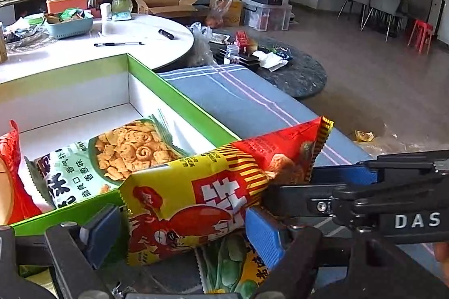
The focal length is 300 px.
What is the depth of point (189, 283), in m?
0.184
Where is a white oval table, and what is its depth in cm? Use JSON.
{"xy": [100, 48], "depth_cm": 83.3}
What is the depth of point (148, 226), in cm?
14.6
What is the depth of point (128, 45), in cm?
85.2
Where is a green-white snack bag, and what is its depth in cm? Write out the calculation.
Pixel: (116, 161)
Endpoints: (36, 187), (171, 137)
Apparent size = √((171 − 36)² + (187 − 137)²) = 144 px
True size ≈ 11.2 cm
Distance from the camera = focal length × true size ÷ apparent size = 300 × 11.2 ÷ 144 = 23.3 cm
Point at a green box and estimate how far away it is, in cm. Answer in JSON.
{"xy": [179, 98], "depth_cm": 26.0}
